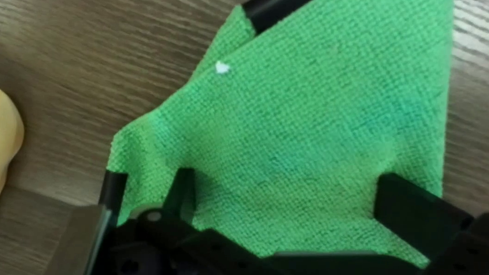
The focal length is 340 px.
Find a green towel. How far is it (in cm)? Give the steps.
Pixel: (318, 116)
Opposite edges: (164, 102), (445, 119)
Span in the image = √((445 − 164)² + (119 − 102)²) = 282 px
Actual span ≈ 11.8 cm
Distance = focal length × actual span ÷ span in the image = 340 × 11.8 ÷ 282 = 14.2 cm
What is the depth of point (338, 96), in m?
0.140
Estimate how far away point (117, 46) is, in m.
0.159
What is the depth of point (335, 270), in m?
0.090
